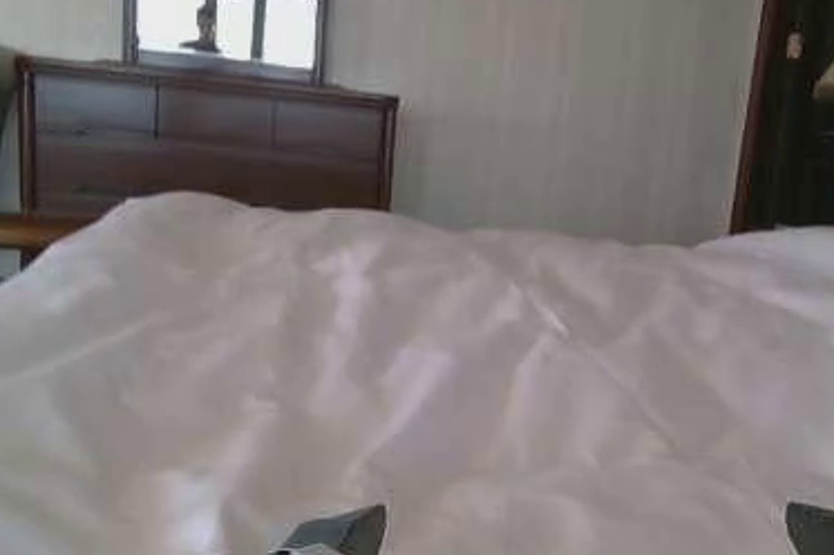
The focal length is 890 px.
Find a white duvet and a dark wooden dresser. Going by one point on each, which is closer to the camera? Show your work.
White duvet: pixel (577, 419), depth: about 55.1 cm
Dark wooden dresser: pixel (112, 130), depth: about 277.5 cm
Comparison: 55.1 < 277.5
Closer: white duvet
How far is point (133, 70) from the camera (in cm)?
276.0
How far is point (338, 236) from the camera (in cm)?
121.7
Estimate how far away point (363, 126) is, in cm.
297.9
